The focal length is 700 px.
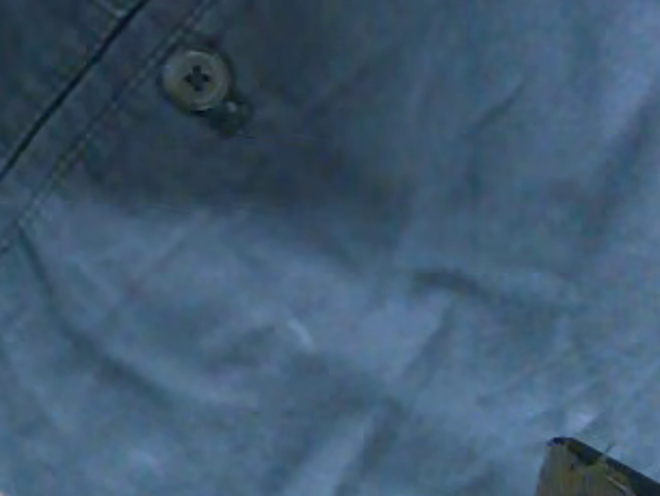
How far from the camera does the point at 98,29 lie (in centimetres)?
15.8

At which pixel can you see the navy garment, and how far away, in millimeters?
(407, 226), 168 millimeters

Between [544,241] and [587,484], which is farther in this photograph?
[544,241]

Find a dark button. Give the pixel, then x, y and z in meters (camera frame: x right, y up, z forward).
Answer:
(191, 74), at (-0.032, 0.041, 0.161)

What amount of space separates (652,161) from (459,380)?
0.208 ft

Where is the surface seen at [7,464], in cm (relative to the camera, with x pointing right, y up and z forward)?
(-8.0, -5.5, 16.5)

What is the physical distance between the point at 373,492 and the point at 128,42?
120mm

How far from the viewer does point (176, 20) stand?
0.526ft

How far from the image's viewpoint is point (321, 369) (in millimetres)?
168

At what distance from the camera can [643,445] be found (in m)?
0.174

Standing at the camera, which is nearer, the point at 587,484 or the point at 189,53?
the point at 587,484

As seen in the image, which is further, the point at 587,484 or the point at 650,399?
the point at 650,399

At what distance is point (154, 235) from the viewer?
163mm

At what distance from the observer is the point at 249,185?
0.539 feet

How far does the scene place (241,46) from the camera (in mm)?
163

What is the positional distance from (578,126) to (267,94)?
0.227 feet

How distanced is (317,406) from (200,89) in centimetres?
7.9

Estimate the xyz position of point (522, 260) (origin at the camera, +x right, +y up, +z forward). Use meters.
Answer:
(0.042, -0.003, 0.170)

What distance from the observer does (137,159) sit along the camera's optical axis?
161mm
